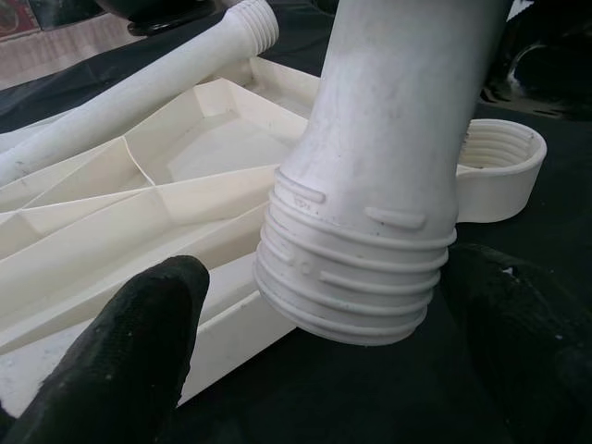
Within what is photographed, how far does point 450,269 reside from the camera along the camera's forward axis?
0.091 m

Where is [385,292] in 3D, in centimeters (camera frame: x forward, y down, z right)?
(7.9, 1.5, 1.8)

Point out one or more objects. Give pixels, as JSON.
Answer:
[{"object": "threaded corner socket", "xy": [503, 161]}]

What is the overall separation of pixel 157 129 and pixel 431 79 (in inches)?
11.68

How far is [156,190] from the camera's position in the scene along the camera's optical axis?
0.767ft

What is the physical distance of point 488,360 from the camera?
0.074 meters

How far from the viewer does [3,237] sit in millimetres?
236

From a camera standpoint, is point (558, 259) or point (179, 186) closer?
point (558, 259)

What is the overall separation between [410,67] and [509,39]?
2.1 centimetres

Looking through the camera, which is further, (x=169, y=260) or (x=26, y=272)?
(x=26, y=272)

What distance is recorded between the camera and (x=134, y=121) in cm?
33.0

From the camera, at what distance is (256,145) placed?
30.4 centimetres

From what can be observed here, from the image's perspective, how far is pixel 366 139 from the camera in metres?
0.080

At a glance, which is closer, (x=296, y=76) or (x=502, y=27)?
(x=502, y=27)

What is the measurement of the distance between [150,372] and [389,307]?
0.160 ft

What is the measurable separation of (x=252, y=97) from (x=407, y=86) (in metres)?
0.265

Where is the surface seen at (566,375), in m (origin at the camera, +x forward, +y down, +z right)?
(0.057, 0.023, 0.040)

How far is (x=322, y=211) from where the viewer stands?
0.268 ft
